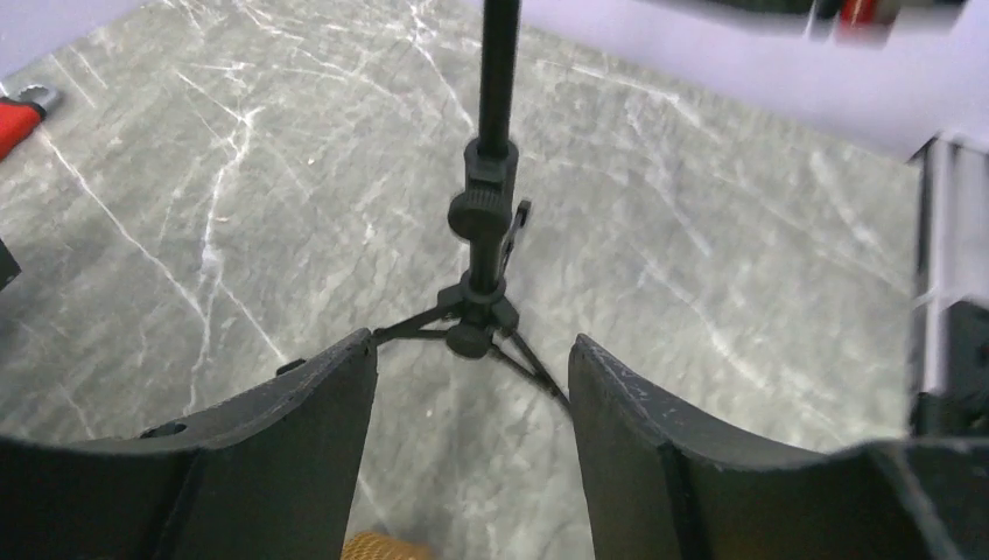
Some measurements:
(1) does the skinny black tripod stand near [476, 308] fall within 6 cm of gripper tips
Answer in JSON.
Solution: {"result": false}
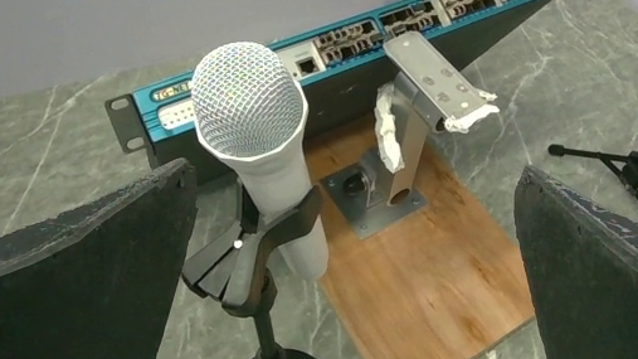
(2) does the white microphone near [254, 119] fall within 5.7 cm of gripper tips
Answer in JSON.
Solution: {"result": false}
